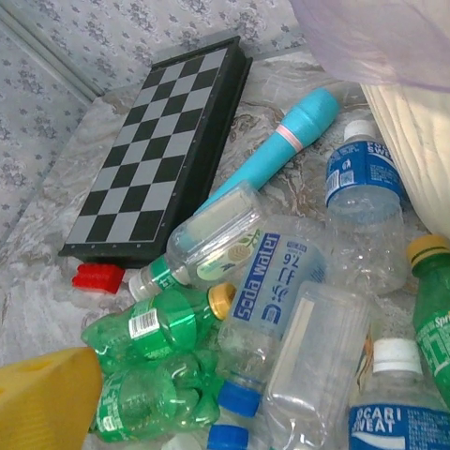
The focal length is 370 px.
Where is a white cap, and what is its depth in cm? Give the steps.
Location: (394, 353)
Endpoints: (374, 355), (419, 356)
Apparent size = √((419 − 374)² + (356 − 355)²) = 45 px
Actual size ≈ 2.8 cm
Distance = focal length × actual size / apparent size = 370 × 2.8 / 45 = 23.0 cm
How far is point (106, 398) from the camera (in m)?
0.293
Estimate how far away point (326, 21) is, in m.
0.141
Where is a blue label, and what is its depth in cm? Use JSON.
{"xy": [382, 426], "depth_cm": 20.3}
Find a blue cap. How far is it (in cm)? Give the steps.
Location: (242, 400)
Endpoints: (234, 412), (243, 386)
Apparent size = √((243 − 234)² + (412 − 386)²) = 28 px
Actual size ≈ 1.9 cm
Distance = focal length × actual size / apparent size = 370 × 1.9 / 28 = 25.1 cm
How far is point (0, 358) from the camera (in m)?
0.481
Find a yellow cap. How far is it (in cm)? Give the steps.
Location: (221, 295)
Endpoints: (214, 312), (225, 283)
Apparent size = √((225 − 214)² + (312 − 283)²) = 31 px
Actual size ≈ 2.7 cm
Distance = focal length × actual size / apparent size = 370 × 2.7 / 31 = 32.2 cm
